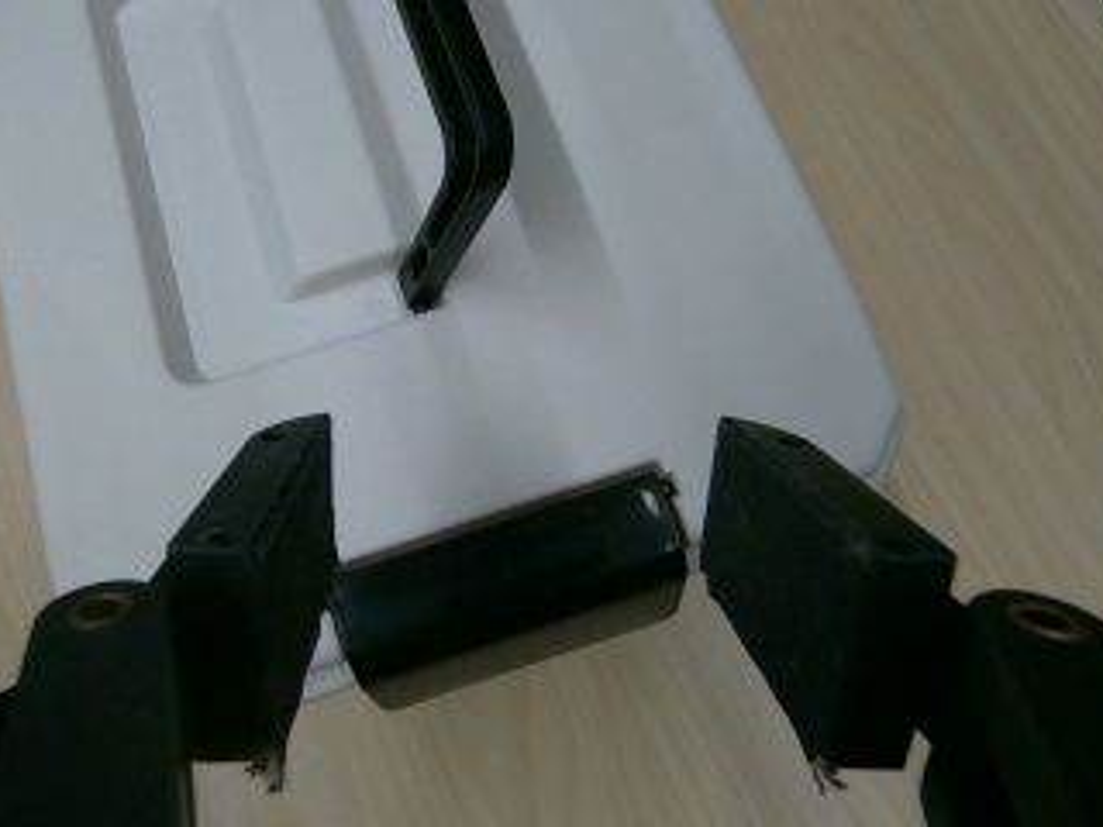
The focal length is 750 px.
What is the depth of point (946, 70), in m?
0.332
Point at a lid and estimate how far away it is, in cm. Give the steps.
Location: (615, 291)
Edge pixels: (4, 296), (817, 221)
Span in pixels = √((817 − 4)² + (296 − 221)²) = 816 px
Real span ≈ 17.5 cm
Depth = focal length × real span / span in pixels = 750 × 17.5 / 816 = 16.1 cm
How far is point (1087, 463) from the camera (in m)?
0.286
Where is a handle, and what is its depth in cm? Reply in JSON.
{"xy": [467, 156], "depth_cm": 12.5}
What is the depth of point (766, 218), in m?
0.159
